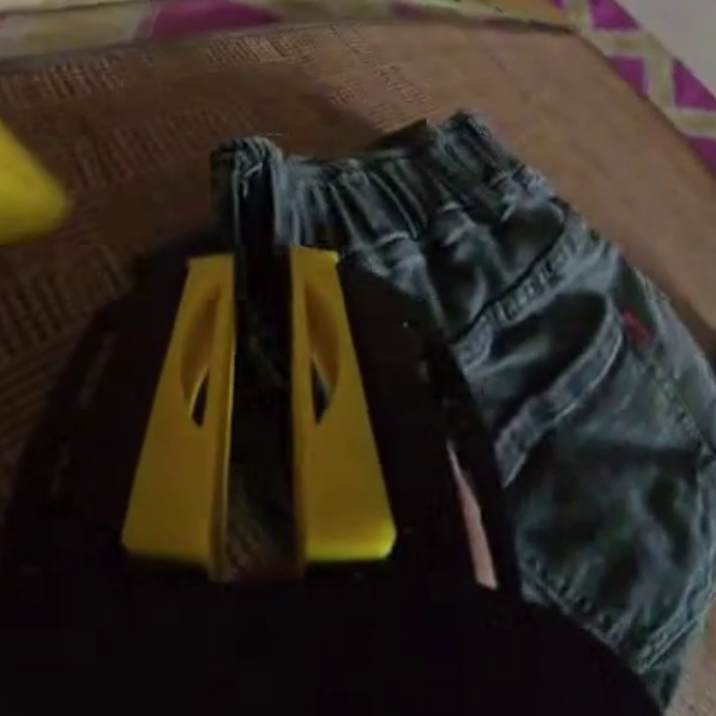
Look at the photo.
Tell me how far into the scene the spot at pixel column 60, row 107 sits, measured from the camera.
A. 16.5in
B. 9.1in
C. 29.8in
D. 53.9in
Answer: B
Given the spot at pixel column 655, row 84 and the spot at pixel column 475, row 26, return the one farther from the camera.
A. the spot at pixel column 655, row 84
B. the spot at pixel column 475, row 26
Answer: A
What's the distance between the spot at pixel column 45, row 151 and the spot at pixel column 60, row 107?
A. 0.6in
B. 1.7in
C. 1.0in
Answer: B
